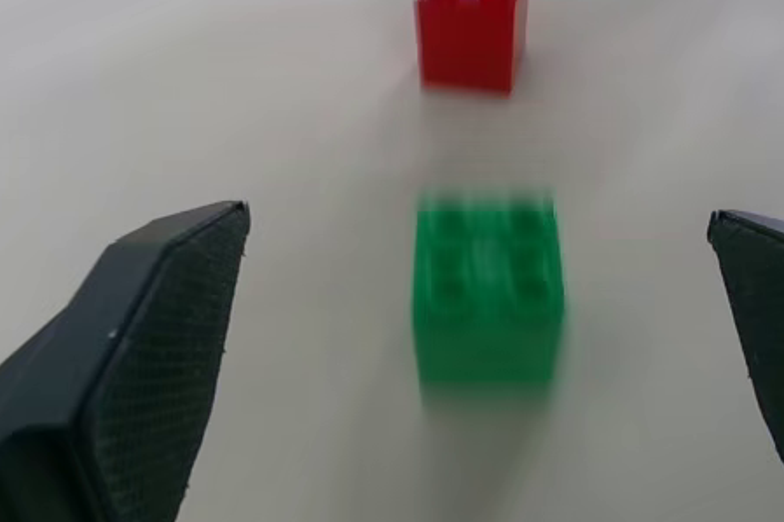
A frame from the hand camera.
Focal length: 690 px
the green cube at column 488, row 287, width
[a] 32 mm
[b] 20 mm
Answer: [a] 32 mm
